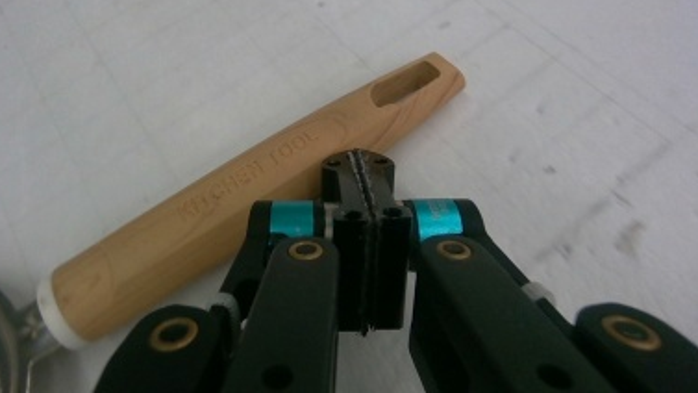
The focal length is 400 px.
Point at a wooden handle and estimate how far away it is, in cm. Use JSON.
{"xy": [110, 284], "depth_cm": 9.6}
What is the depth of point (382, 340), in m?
0.10
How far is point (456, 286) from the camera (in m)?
0.06
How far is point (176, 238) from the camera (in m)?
0.10
